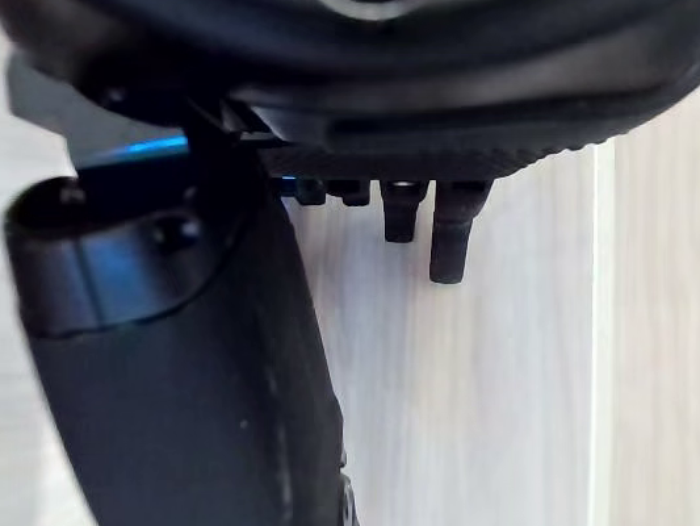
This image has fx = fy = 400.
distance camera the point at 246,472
Estimated at 5.9 centimetres.

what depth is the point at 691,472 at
It's about 11.8 centimetres away.

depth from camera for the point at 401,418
Somewhere near 17.0 centimetres.

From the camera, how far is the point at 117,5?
Approximately 4.3 centimetres.

